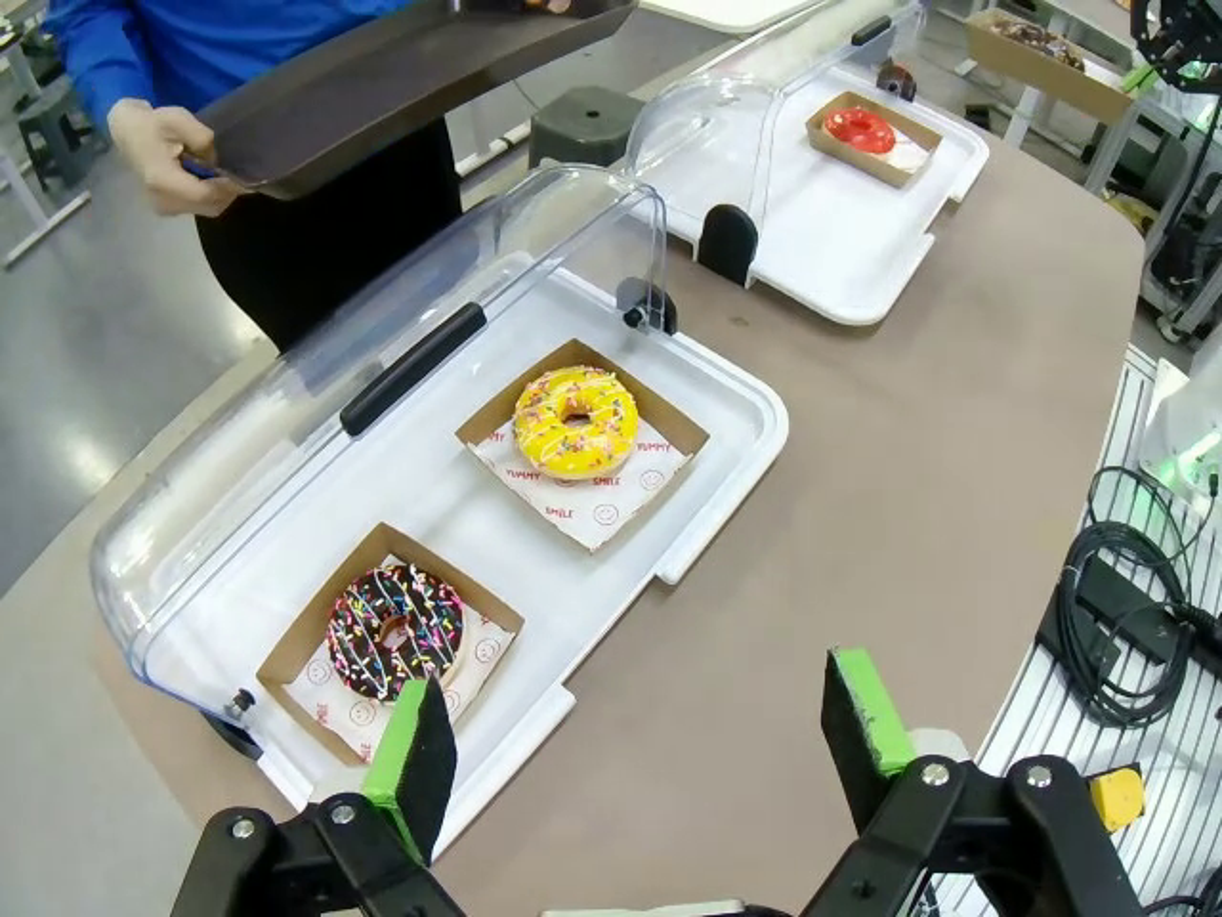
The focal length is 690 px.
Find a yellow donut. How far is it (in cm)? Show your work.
Pixel: (575, 415)
Edges: (514, 424), (636, 424)
Apparent size = 636 - 514 = 122 px
Real size ≈ 9.0 cm
Distance from the camera = focal length * real size / apparent size = 690 * 9.0 / 122 = 50.9 cm
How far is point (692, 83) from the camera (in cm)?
52.1
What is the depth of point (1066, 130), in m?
2.40
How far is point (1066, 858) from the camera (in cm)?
6.8
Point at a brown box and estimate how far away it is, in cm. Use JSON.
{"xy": [302, 635], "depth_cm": 43.0}
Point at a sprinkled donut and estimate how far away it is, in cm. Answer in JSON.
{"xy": [396, 621], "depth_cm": 42.1}
